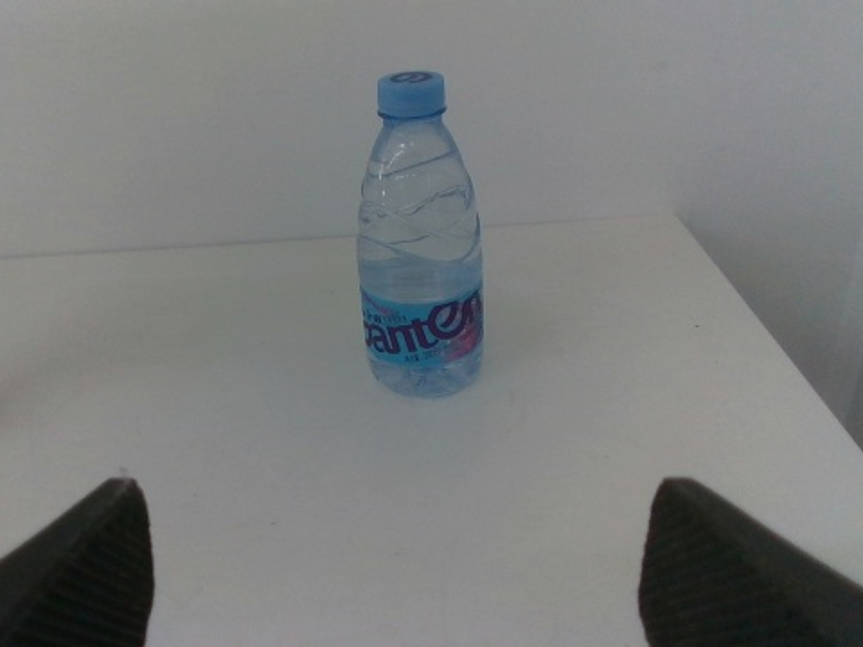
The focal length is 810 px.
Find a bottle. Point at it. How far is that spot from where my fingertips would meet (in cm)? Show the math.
Where the fingertips would meet: at (399, 538), depth ≈ 11.9 cm
Bottle: at (419, 227), depth ≈ 39.1 cm
Ahead = object depth - fingertip depth = 39.1 - 11.9 = 27.2 cm
Right of the fingertips ≈ 2.5 cm
Down from the fingertips ≈ -7.7 cm
Total distance = √(ahead² + right² + down²) = √(27.2² + 2.5² + (-7.7)²) = 28.4 cm
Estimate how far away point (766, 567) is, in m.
0.09
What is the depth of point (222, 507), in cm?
37.8
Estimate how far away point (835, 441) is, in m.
0.39
